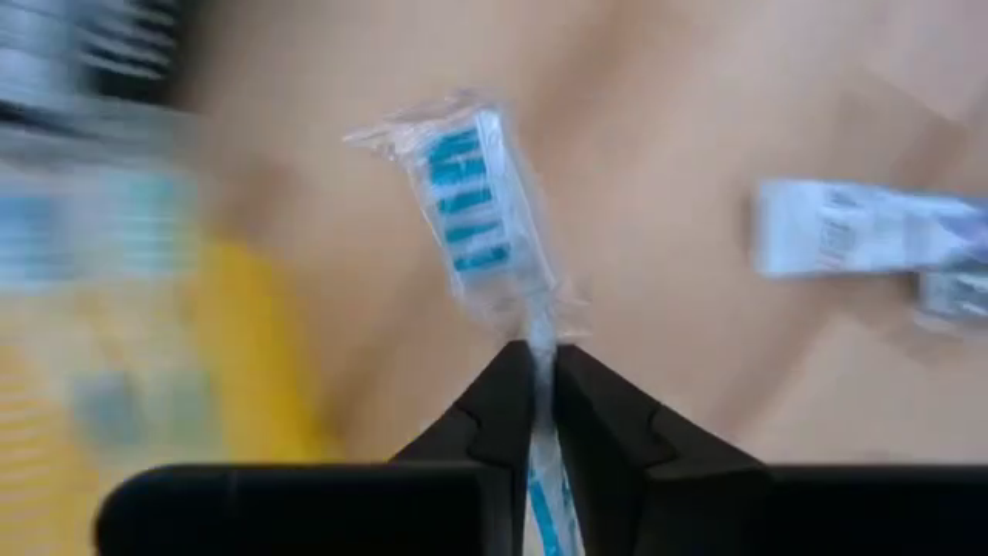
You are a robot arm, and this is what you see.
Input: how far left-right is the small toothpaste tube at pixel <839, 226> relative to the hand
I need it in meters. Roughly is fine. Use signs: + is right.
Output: 0.11
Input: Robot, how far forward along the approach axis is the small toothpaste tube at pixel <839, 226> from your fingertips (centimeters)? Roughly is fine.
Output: 7
